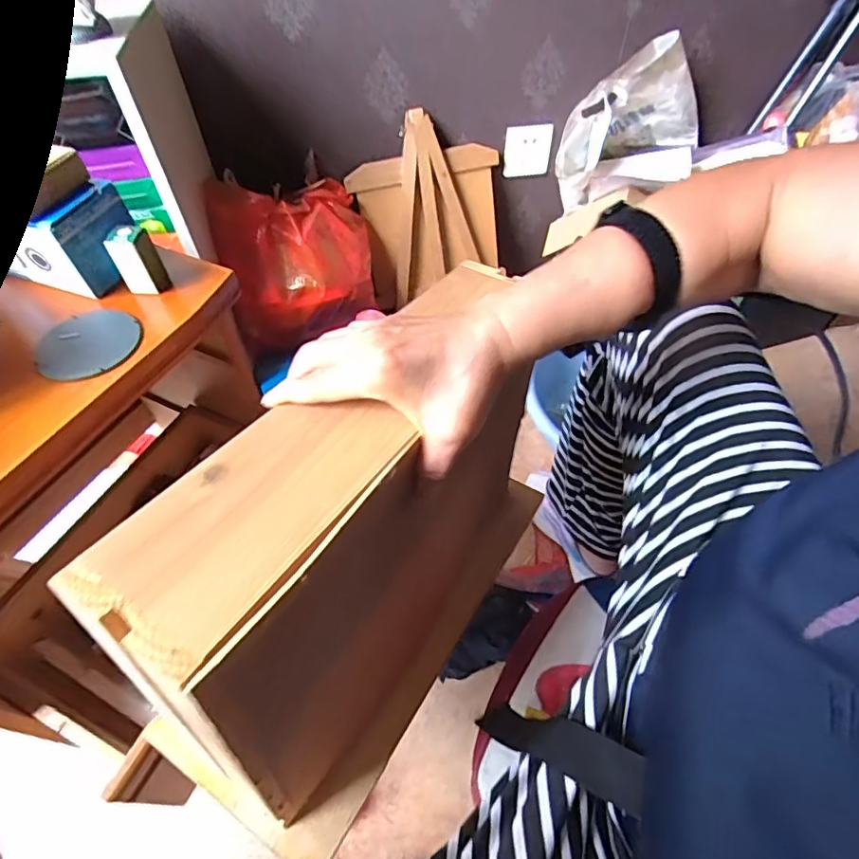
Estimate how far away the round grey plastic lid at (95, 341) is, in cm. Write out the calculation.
Opposite edges: (34, 362), (142, 328)
True size ≈ 9.9 cm
Size in the image = √((142 - 34)² + (362 - 328)²) = 113 px
Focal length ≈ 530 px
Depth = focal length · true size / size in the image = 530 · 9.9 / 113 = 46.4 cm
